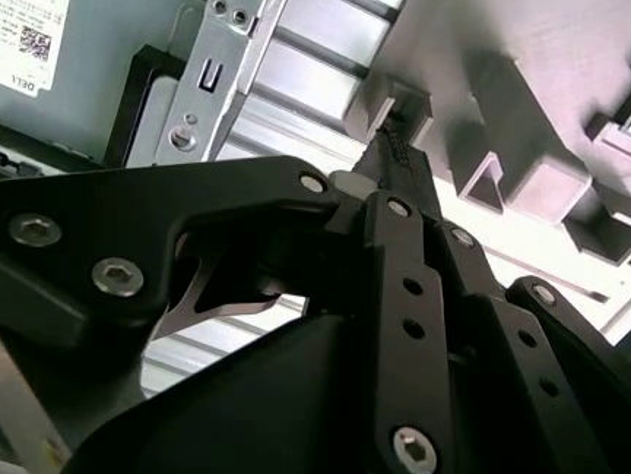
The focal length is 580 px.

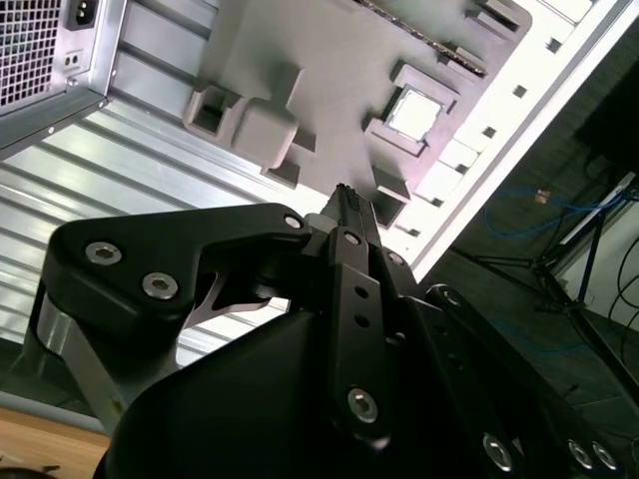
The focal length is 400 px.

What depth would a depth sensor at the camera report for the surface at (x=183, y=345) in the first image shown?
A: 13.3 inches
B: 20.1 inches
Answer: B: 20.1 inches
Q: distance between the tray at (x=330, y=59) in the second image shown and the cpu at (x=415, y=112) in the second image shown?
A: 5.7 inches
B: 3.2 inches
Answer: B: 3.2 inches
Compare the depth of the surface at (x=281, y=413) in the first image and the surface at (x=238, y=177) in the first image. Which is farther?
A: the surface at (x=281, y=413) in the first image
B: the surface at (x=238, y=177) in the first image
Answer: B: the surface at (x=238, y=177) in the first image
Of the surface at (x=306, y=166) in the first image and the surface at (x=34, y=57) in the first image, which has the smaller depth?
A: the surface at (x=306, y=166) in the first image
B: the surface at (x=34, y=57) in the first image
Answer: A: the surface at (x=306, y=166) in the first image
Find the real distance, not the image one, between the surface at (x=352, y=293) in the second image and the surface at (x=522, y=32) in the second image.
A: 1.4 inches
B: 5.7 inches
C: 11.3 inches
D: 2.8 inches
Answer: C: 11.3 inches
